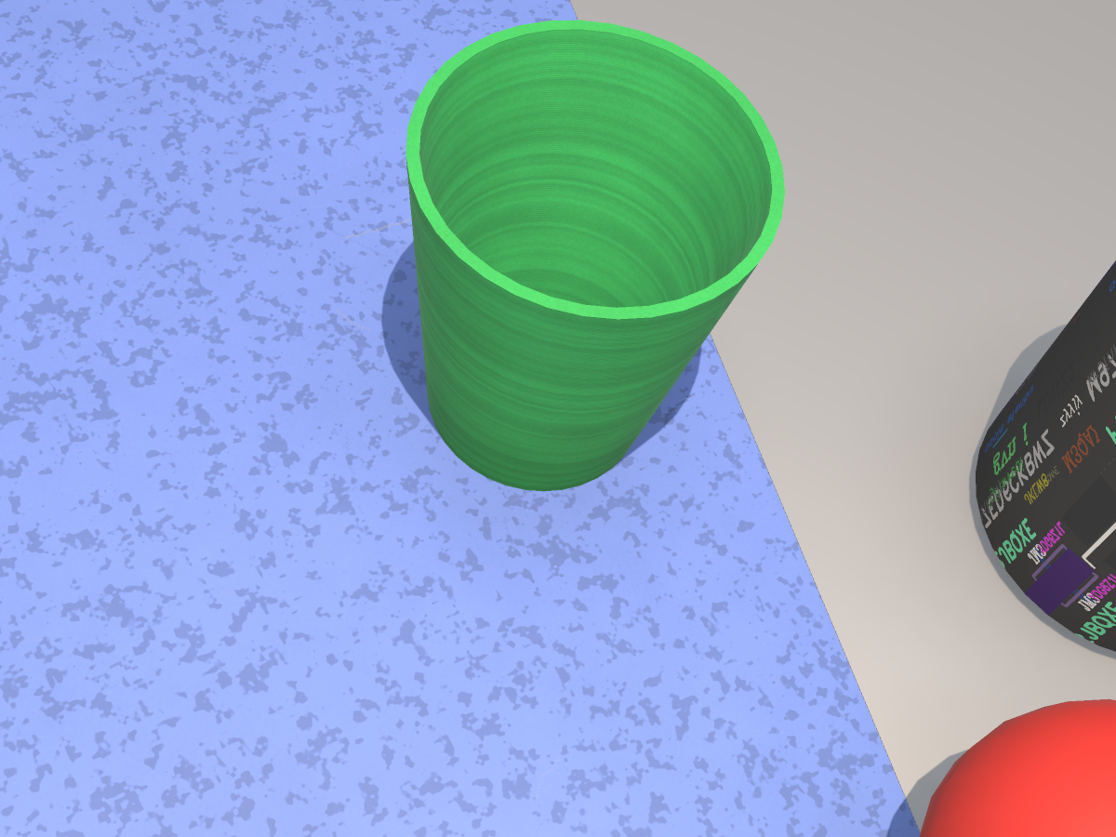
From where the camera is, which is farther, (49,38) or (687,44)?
(687,44)

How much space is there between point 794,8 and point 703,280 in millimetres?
181

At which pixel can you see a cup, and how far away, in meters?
(580, 218), 0.418 meters

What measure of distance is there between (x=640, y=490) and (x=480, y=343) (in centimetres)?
8.8

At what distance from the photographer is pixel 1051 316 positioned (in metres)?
0.479

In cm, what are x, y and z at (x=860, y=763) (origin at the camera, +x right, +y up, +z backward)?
(7.7, -8.7, -39.4)

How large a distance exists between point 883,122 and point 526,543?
0.200 metres

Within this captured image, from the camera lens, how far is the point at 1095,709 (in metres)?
0.341

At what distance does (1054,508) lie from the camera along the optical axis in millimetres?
395

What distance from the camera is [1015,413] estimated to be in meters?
0.417

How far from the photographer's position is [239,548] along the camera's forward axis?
39.9 centimetres

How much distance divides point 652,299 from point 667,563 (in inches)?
2.79

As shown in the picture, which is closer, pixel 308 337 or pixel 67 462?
pixel 67 462

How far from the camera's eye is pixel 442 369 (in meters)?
0.387

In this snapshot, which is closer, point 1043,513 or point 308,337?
point 1043,513

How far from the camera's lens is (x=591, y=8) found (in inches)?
20.36

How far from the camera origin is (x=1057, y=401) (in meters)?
0.388

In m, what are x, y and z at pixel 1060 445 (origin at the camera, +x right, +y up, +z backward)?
(0.125, -0.007, -0.387)
